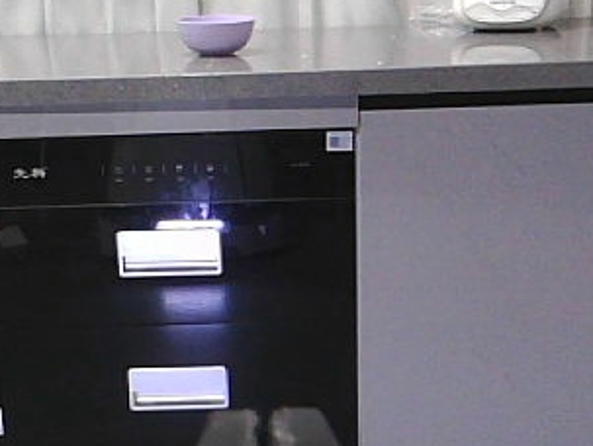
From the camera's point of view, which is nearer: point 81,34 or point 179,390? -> Pretty sure it's point 179,390.
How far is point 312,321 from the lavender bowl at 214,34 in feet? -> Around 1.6 feet, point to point.
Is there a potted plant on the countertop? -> No, there isn't.
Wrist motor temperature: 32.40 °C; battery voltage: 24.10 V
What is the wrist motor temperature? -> The wrist motor temperature is 32.40 °C.
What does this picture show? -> A kitchen counter with a small bowl and part of a white appliance on it, above a glossy black built-in appliance with two handles and a plain grey panel.
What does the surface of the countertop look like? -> It is grey with a fine speckled texture and a slight shine.
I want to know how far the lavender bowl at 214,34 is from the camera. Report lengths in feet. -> About 5.1 feet.
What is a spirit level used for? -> It is used to check whether a surface is perfectly horizontal or vertical.
